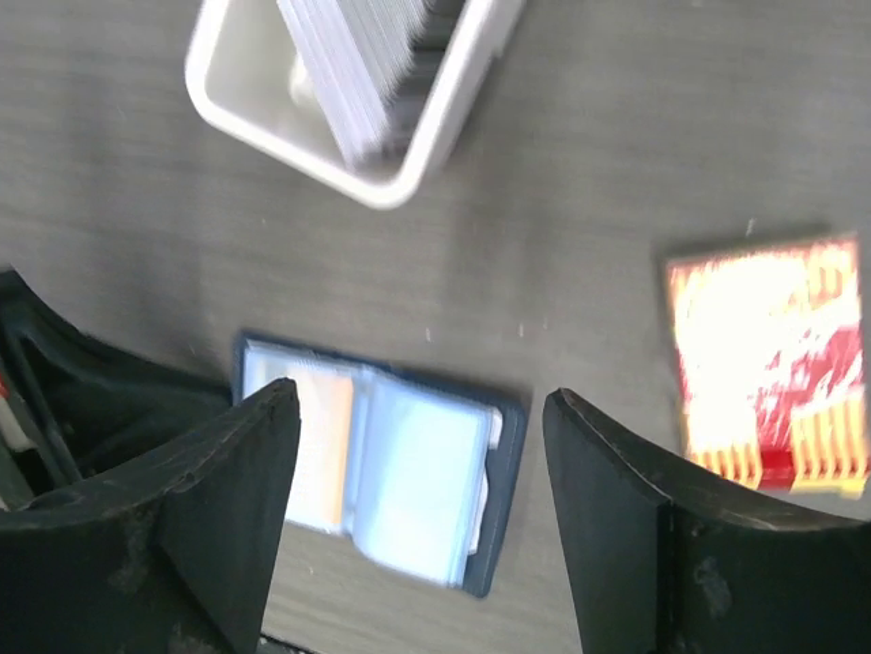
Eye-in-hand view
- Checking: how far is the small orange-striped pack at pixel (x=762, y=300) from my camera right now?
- Relative to the camera, the small orange-striped pack at pixel (x=762, y=300) sits at a depth of 8.8 in.
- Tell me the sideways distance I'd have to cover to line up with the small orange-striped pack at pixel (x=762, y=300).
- With respect to the gripper tips, the lateral displacement of the small orange-striped pack at pixel (x=762, y=300) is 5.1 in right.
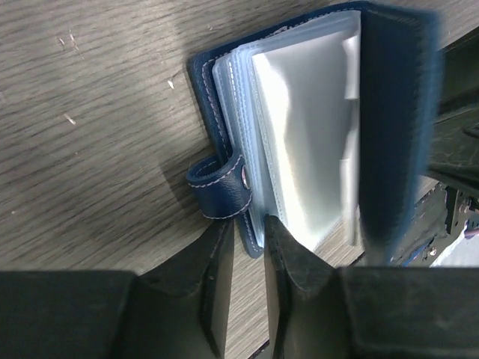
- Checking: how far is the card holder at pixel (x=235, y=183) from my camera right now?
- Relative to the camera, the card holder at pixel (x=235, y=183) sits at a depth of 5.0 in.
